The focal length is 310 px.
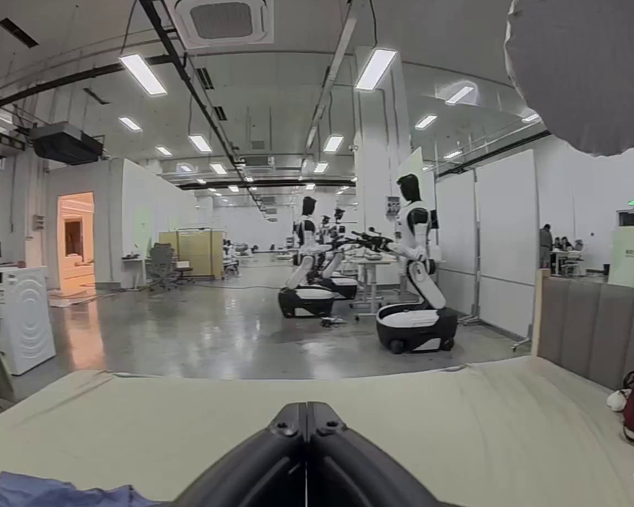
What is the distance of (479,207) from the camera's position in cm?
320.3

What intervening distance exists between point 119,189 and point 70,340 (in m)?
4.35

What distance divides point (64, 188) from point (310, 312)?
6559 mm

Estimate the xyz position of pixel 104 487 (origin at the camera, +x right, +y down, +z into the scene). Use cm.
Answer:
(-43.7, 48.1, 42.2)

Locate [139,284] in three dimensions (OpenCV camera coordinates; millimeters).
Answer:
(-3968, 671, 6293)

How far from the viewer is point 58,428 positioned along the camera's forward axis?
585 millimetres

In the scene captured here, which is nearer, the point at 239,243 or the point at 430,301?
the point at 430,301

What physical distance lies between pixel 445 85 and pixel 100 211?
8576 millimetres

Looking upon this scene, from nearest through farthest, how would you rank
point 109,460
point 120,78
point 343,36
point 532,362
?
point 109,460 → point 532,362 → point 343,36 → point 120,78

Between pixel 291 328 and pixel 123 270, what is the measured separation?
4655 mm

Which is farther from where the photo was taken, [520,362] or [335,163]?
[335,163]

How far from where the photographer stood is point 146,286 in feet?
20.85

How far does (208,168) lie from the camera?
772.7 cm

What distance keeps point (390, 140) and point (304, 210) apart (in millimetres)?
3082

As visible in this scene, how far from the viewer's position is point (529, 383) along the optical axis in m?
0.89

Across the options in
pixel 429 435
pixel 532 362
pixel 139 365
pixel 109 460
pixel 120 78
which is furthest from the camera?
pixel 120 78

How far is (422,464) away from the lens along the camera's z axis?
22.48 inches

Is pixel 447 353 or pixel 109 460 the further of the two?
pixel 447 353

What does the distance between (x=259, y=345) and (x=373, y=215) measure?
3851mm

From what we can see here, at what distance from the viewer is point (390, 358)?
2.43m

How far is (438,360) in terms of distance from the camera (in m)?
2.31

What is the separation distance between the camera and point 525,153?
239.2 cm

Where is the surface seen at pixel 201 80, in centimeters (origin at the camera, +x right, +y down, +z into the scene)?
(-265.7, -407.9, 633.5)
